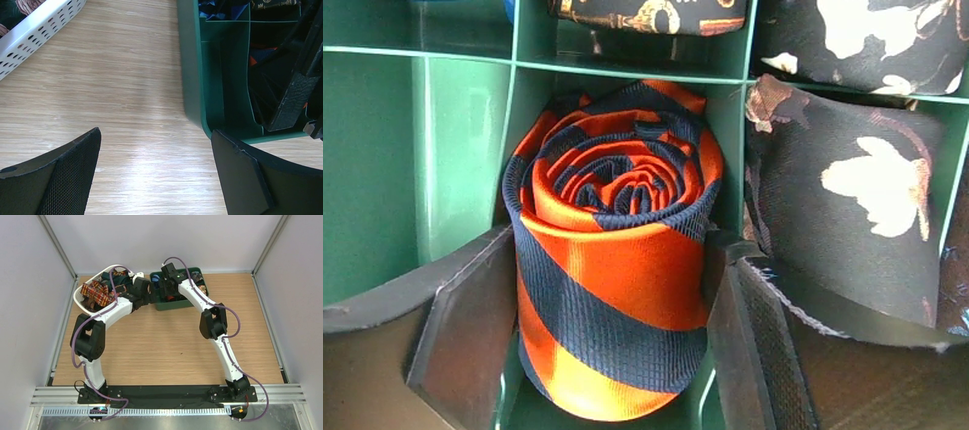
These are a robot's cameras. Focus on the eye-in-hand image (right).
Q1. Need the left-right offset of the green tray located at (333, 178) wrt the fingertips.
A) left: 8.3 cm
B) right: 8.3 cm
A1. A

Q2. Distance the end effector must still advance to draw even with the green tray located at (333, 178)?
A2. 0.7 cm.

